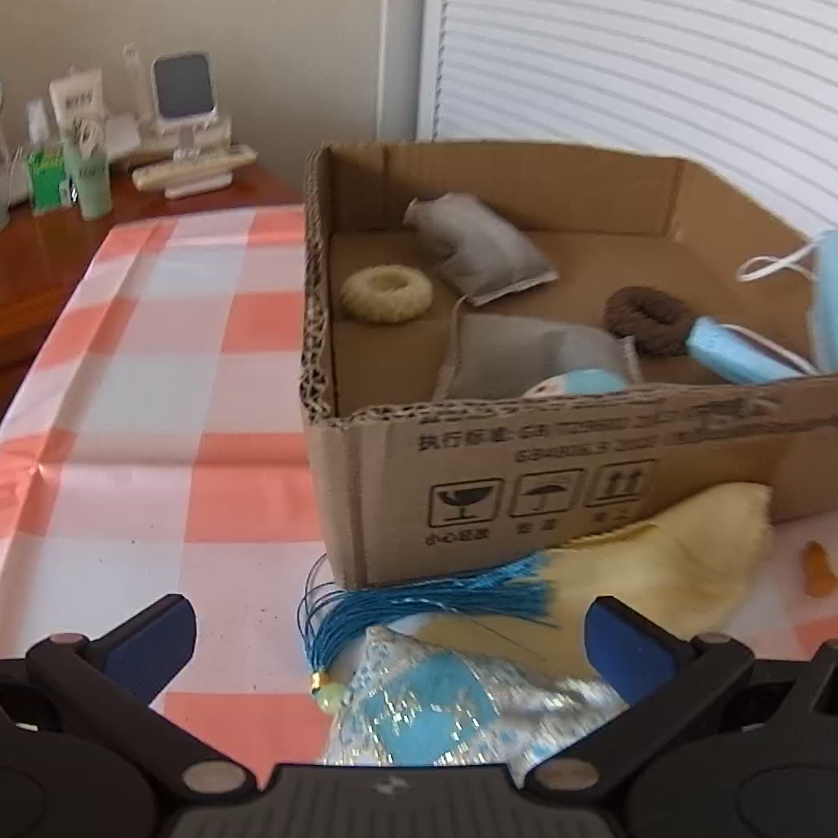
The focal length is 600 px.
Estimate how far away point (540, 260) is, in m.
0.297
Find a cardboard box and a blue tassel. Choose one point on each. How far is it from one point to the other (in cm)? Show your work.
Cardboard box: pixel (421, 486), depth: about 15.7 cm
Blue tassel: pixel (332, 614), depth: about 18.3 cm
Gap in the image plane: about 4.9 cm
Depth gap = 18.3 - 15.7 = 2.6 cm
Straight-line distance = sqrt(gap in the image plane^2 + depth gap^2) = sqrt(4.9^2 + 2.6^2) = 5.5 cm
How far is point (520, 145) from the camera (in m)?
0.325
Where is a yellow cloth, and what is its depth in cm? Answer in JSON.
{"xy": [680, 566], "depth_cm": 16.8}
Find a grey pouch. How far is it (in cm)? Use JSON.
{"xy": [488, 261], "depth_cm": 28.5}
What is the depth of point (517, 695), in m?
0.142
